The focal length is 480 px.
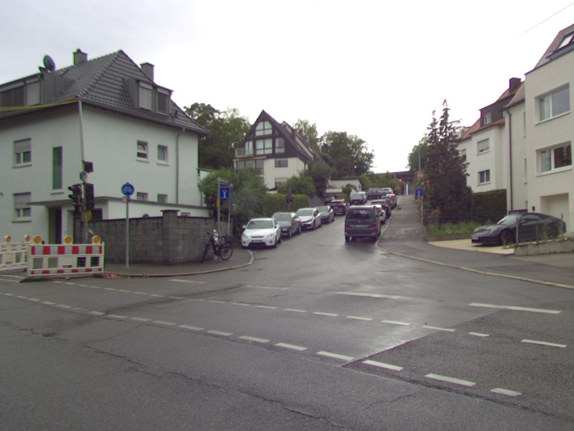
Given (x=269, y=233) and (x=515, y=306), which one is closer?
(x=515, y=306)

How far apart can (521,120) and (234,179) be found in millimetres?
19016

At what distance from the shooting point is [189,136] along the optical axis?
3150 cm

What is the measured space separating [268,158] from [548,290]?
203 feet

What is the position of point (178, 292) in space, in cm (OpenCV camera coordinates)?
(-257, 179, 1176)

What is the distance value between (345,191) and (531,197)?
49611 mm

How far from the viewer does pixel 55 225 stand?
88.5 feet

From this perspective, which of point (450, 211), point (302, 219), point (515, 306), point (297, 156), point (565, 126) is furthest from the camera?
point (297, 156)

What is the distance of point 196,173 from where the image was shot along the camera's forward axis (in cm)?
3188

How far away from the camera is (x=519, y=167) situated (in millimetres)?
30772

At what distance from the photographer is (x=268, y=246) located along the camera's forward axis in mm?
24520

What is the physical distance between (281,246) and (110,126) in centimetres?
1108

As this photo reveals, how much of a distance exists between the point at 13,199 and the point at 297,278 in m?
22.0

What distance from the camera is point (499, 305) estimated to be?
813 cm

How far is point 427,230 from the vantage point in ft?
89.3

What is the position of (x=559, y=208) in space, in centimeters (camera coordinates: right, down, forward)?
(1545, -39, 2596)

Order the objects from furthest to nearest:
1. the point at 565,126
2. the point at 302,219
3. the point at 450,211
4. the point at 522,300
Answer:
the point at 302,219
the point at 450,211
the point at 565,126
the point at 522,300

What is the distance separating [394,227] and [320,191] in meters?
18.1

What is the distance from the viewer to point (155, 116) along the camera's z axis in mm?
29095

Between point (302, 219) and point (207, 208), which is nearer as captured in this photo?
point (207, 208)

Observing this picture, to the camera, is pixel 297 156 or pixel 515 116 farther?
pixel 297 156

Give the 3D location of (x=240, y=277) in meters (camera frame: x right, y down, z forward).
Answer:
(-1.38, 1.84, 14.89)

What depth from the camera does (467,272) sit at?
43.7 feet
